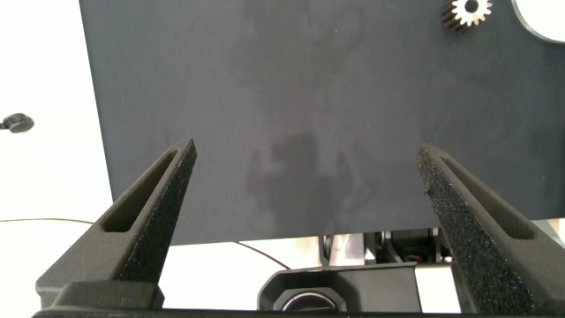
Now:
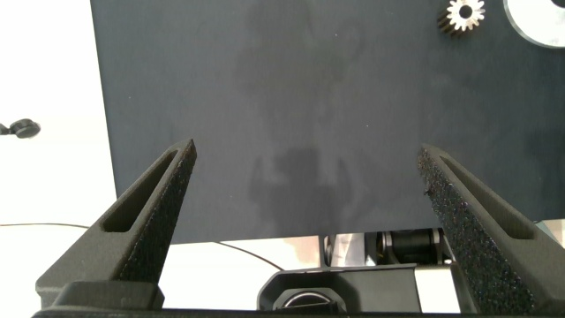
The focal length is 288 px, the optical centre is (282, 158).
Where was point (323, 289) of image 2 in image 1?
[323, 289]
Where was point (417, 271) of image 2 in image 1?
[417, 270]
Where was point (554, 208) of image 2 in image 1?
[556, 207]
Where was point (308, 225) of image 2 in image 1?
[308, 226]
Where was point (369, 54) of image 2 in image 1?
[370, 50]
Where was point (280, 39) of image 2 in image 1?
[278, 34]
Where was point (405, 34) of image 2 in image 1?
[408, 28]
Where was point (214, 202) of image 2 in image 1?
[212, 203]
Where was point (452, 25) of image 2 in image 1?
[457, 19]
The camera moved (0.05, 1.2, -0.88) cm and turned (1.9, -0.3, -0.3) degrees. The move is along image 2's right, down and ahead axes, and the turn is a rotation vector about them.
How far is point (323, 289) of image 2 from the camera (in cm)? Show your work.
In image 1: (323, 289)
Lens distortion: small
Corrected for the turn = (323, 289) rotated by (-1.9, 0.3, 0.3) degrees = (324, 301)
Shift in y = 301 - 289 = 12 px
Pixels from centre = 301 - 158 = 143 px
Depth = (focal length * move down - pixels from centre * move ahead) / shift = (288 * 1.2 - 143 * (-0.88)) / 12 = (345.6 - (-125.84)) / 12 = 471.44 / 12 = 39.3 cm
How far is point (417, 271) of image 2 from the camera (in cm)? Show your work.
In image 1: (417, 270)
Lens distortion: small
Corrected for the turn = (417, 270) rotated by (-1.9, 0.3, 0.3) degrees = (420, 282)
Shift in y = 282 - 271 = 11 px
Pixels from centre = 282 - 158 = 124 px
Depth = (focal length * move down - pixels from centre * move ahead) / shift = (288 * 1.2 - 124 * (-0.88)) / 11 = (345.6 - (-109.12)) / 11 = 454.72 / 11 = 41.3 cm
